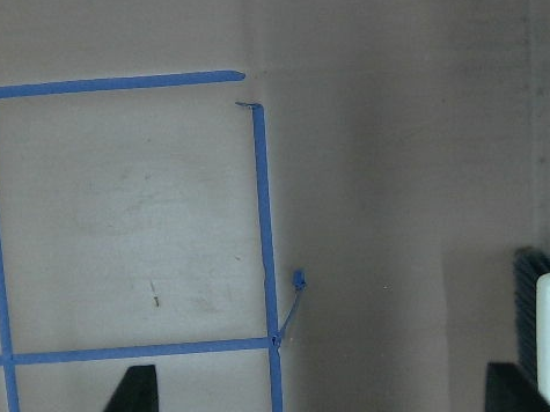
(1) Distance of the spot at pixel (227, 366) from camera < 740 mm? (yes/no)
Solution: yes
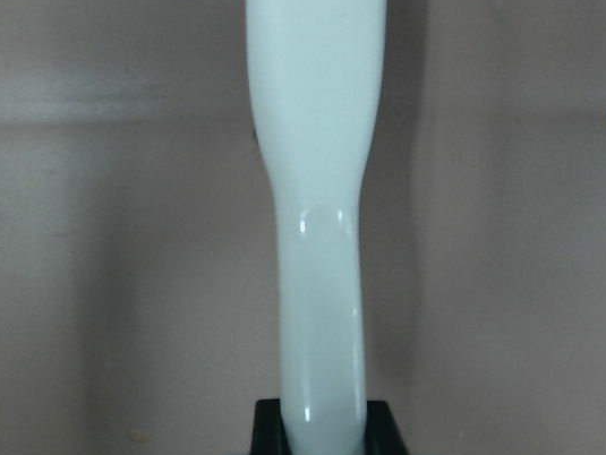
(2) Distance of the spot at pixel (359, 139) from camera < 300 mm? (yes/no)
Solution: yes
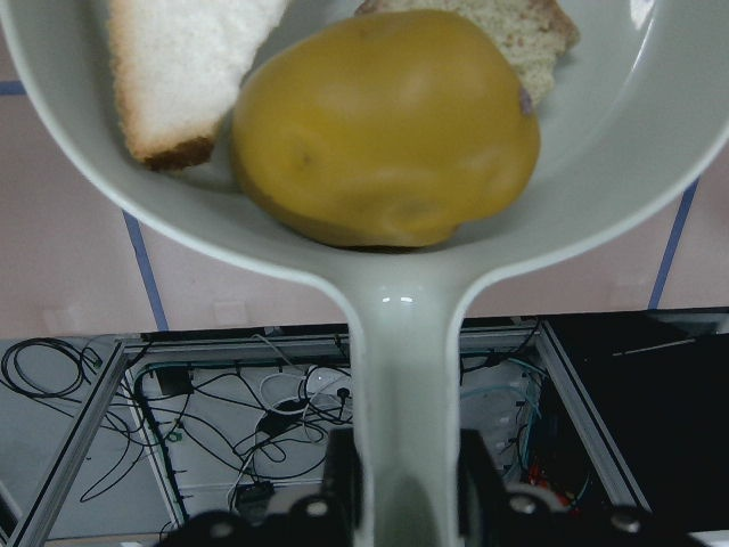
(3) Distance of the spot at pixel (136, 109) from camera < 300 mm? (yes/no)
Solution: yes
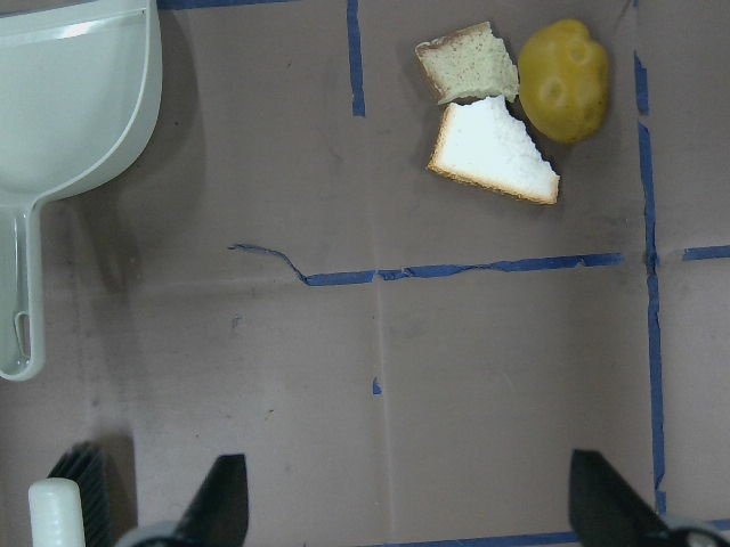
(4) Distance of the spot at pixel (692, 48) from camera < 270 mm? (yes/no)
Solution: no
